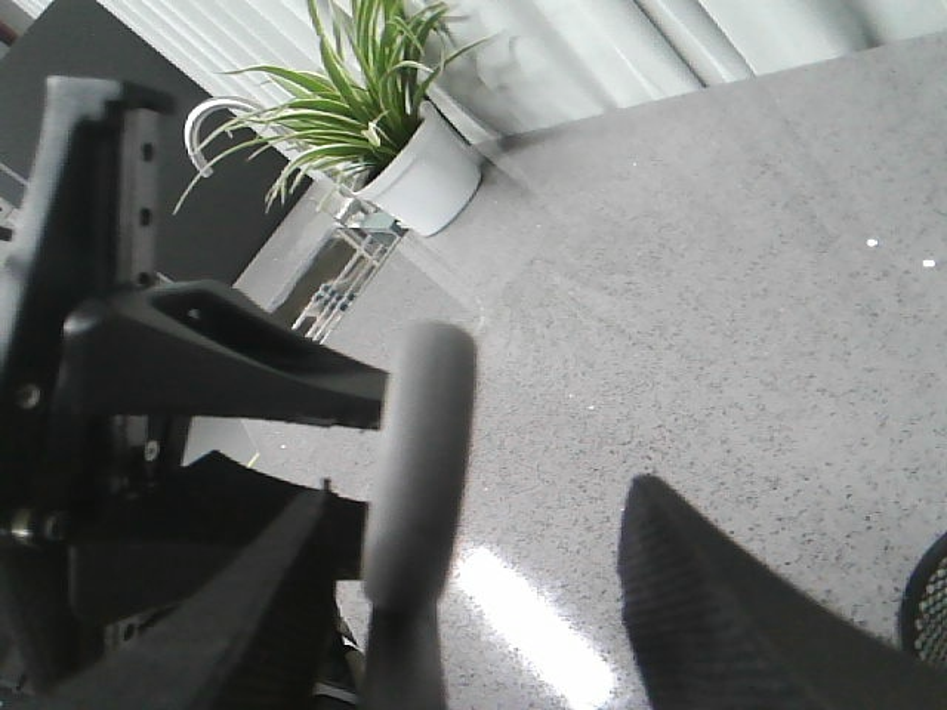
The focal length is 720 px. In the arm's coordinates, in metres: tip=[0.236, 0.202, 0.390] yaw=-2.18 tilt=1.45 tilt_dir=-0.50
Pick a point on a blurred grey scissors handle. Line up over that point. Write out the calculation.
Blurred grey scissors handle: pixel (420, 443)
Going straight down, the gripper lands: below the image
Gap right in the image ≈ 0.019 m
Gap up in the image ≈ -0.022 m (measured parallel to the ground, though from here the point appears above the landing spot)
Image right, in the arm's axes = (cos(yaw), sin(yaw)) = (cos(-2.18), sin(-2.18)) = (-0.572, -0.820)
Image up, in the arm's axes = (-sin(yaw), cos(yaw)) = (0.820, -0.572)
Move = gap right × image right + gap up × image up = 0.019 × (-0.572, -0.820) + (-0.022) × (0.820, -0.572) = (-0.029, -0.003) m
Target = tip + move = (0.236, 0.202) + (-0.029, -0.003) = (0.207, 0.199) m
Length of the move = √((-0.029)² + (-0.003)²) = 0.029 m
Lined up before moving (within 0.02 m)? 0.029 ≥ 0.02, so no
